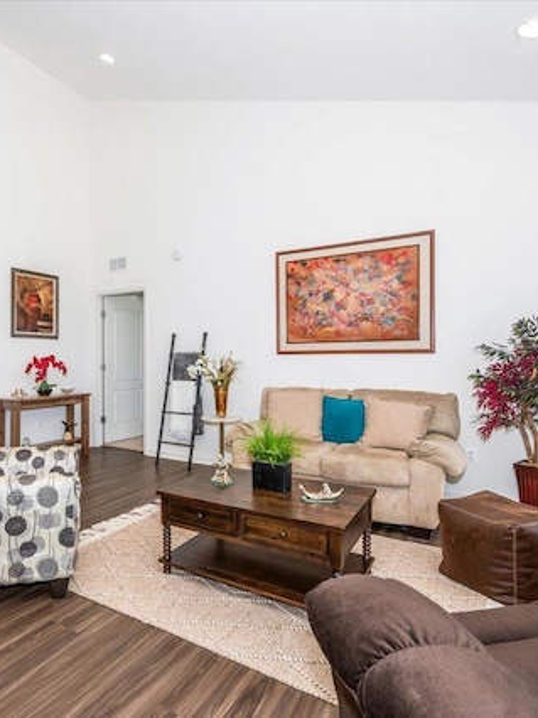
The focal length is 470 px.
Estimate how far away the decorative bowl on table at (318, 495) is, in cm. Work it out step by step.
Opposite edges: (298, 489), (344, 489)
Actual span ~ 24.1 cm
Span in the image = 344 - 298 = 46 px
Depth = focal length * actual span / span in the image = 470 * 24.1 / 46 = 246.2 cm
